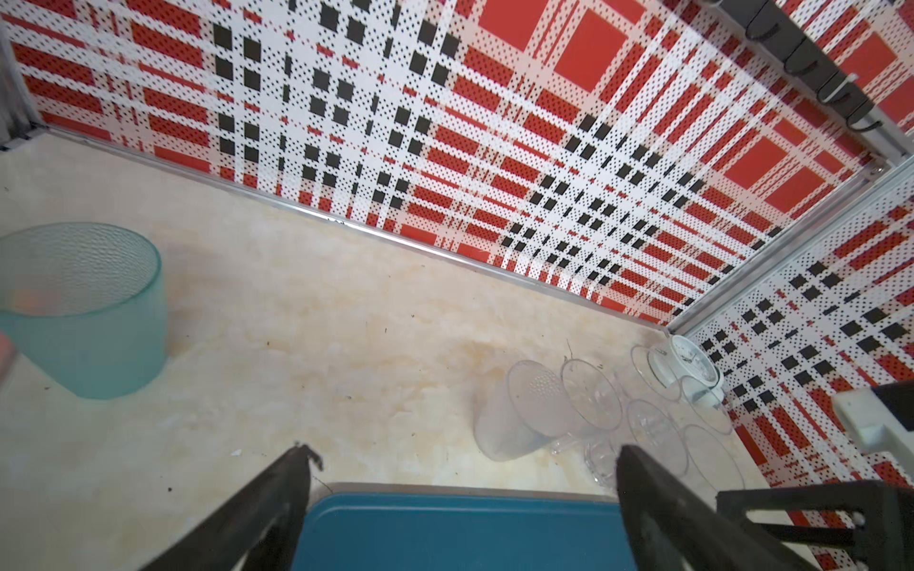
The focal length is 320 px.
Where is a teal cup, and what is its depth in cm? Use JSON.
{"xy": [100, 324], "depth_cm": 19.4}
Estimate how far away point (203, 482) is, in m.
0.248
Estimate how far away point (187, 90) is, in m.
0.413
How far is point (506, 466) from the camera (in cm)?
36.5
